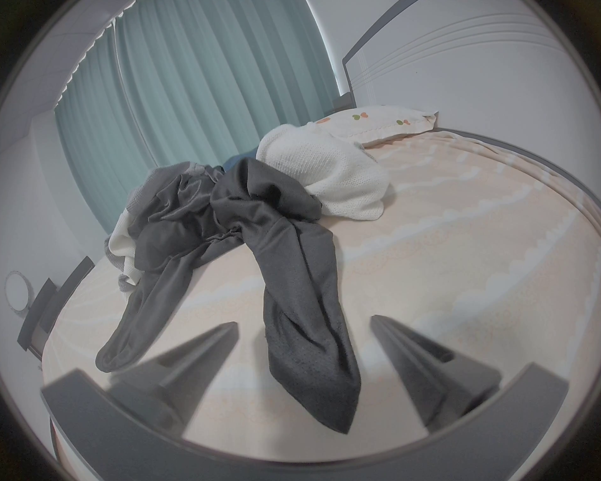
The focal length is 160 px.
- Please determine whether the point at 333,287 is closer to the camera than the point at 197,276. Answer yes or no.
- Yes.
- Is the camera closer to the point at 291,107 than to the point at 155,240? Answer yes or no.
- No.
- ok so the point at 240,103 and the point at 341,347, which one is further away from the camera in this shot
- The point at 240,103.
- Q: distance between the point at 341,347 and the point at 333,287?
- Roughly 3.9 cm.
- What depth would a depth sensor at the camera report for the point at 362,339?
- Roughly 8.0 cm.
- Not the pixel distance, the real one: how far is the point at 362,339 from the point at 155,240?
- Roughly 26.6 cm.
